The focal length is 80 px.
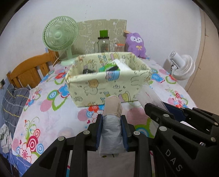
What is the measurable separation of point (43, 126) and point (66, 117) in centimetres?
8.3

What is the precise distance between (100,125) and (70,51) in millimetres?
558

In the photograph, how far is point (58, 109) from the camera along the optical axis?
0.714 feet

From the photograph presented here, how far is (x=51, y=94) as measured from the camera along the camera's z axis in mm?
269

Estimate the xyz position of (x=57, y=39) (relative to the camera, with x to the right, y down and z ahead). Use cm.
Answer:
(-27.7, -29.6, 30.1)

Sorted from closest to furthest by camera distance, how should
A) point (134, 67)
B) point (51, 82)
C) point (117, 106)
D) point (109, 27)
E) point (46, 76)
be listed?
point (117, 106)
point (134, 67)
point (51, 82)
point (46, 76)
point (109, 27)

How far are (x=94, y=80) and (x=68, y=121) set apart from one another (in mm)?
128

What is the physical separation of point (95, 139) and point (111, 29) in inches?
26.92

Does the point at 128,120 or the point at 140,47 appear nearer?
the point at 128,120

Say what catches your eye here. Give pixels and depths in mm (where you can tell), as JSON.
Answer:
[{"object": "glass jar", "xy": [103, 44]}, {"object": "green fan", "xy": [60, 36], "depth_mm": 297}, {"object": "wooden headboard", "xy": [31, 69]}, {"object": "cartoon-print fabric storage box", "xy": [109, 87], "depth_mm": 185}]

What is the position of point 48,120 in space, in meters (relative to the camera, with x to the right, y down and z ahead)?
(-0.179, 0.074, 0.188)

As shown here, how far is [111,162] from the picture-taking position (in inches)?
4.86

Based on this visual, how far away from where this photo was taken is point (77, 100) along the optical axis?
0.20 meters

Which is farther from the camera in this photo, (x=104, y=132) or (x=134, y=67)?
(x=134, y=67)

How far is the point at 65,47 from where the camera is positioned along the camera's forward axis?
0.37 meters

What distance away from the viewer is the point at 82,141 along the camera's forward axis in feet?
0.21

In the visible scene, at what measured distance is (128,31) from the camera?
0.50m

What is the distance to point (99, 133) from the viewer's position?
0.284ft
